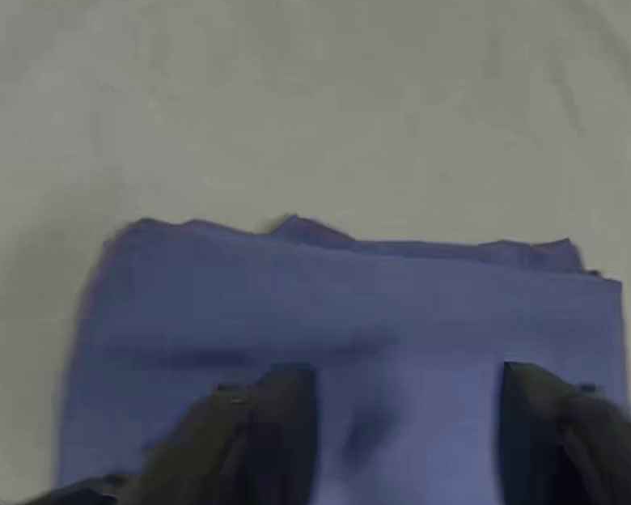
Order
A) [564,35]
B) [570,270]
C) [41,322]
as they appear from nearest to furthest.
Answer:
[41,322]
[570,270]
[564,35]

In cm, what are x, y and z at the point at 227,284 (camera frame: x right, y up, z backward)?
(-3.8, -1.4, -19.7)

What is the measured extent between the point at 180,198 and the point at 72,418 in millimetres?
110

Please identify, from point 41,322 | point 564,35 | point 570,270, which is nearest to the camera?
point 41,322

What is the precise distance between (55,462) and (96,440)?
0.023m

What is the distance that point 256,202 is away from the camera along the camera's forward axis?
8.54 inches

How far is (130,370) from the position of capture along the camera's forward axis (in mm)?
183

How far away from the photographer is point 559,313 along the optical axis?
0.215 metres

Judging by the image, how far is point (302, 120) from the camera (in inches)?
9.21

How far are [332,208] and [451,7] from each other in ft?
0.598

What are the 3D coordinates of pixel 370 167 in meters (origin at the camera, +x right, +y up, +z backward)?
(0.028, 0.043, -0.231)

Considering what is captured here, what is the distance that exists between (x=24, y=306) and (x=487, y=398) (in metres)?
0.208

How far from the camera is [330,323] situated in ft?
0.645

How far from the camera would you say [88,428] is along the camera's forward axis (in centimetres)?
17.3

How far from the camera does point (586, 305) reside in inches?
8.64

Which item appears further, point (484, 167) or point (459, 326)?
point (484, 167)

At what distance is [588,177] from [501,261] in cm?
9.3

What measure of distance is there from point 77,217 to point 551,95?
292mm

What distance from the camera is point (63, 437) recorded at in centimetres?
17.0

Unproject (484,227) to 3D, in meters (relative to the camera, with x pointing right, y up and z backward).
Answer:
(0.088, 0.012, -0.228)

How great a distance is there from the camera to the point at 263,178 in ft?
0.725

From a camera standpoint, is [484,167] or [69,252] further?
[484,167]

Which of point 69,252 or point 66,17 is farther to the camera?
point 66,17
